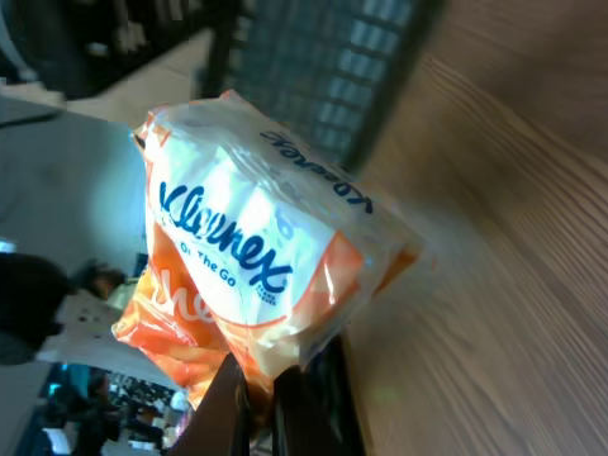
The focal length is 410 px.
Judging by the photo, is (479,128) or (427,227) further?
(427,227)

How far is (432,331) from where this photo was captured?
1.312 ft

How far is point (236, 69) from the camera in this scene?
1.765 ft

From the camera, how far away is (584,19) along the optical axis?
0.328 metres

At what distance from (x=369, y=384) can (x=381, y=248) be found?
441 millimetres

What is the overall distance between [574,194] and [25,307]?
454mm

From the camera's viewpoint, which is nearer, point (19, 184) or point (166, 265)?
point (166, 265)

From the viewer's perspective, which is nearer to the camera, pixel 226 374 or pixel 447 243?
pixel 226 374

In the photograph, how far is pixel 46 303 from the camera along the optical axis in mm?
369

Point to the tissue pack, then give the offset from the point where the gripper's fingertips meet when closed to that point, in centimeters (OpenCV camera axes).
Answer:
[259,279], offset (0.1, -2.5, -2.1)

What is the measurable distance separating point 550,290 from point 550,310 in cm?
1.4

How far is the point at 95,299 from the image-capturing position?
0.399 metres

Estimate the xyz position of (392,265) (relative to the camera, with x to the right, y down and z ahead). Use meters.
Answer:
(0.017, 0.007, 0.082)

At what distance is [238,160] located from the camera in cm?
8.2

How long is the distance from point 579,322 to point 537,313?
0.030 m

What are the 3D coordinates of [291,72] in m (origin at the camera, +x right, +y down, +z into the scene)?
(-0.017, -0.209, 0.551)

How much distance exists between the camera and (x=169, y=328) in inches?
3.74

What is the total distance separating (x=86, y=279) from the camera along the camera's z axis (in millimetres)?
418
